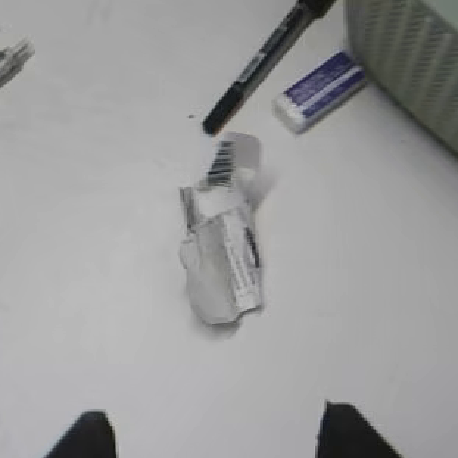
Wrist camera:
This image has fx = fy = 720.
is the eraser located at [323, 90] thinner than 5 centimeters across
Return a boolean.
true
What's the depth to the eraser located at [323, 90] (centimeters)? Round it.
I'd say 38 centimeters.
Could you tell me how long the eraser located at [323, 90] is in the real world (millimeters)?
About 50 millimeters, I think.
